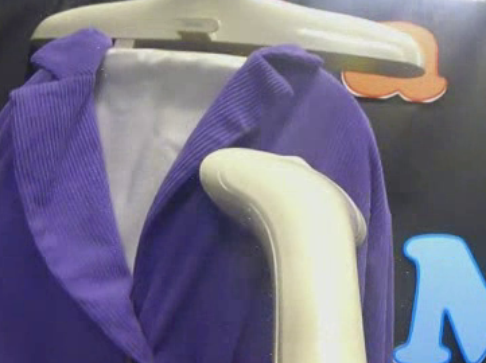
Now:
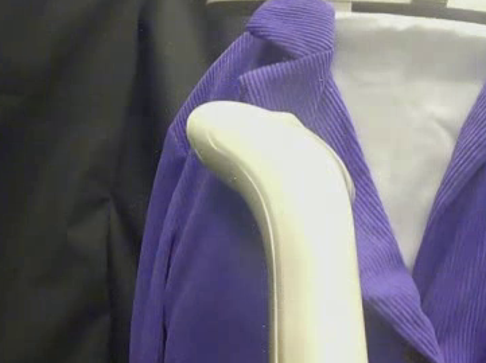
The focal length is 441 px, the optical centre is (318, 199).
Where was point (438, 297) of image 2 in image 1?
[151, 306]
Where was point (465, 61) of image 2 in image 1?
[206, 89]
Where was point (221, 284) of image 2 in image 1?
out of view
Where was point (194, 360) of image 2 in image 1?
out of view
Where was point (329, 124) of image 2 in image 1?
[72, 147]
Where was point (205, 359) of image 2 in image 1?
out of view
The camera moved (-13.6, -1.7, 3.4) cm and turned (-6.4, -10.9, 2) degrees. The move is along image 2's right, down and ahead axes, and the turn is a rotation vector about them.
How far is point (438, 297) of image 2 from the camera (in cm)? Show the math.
Match in image 1: (151, 306)
Lens distortion: too large to triangulate
Estimated depth ~ 26.6 cm
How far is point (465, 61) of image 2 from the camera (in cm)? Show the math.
Match in image 1: (206, 89)
Lens distortion: too large to triangulate
Estimated depth ~ 29.3 cm
